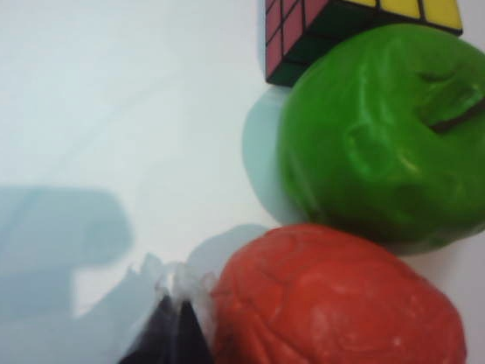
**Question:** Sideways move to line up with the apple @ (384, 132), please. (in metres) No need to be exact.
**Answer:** Right: 0.06m

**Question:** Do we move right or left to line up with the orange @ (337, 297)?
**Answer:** Right

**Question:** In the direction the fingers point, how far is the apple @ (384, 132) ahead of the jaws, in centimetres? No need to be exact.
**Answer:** 4cm

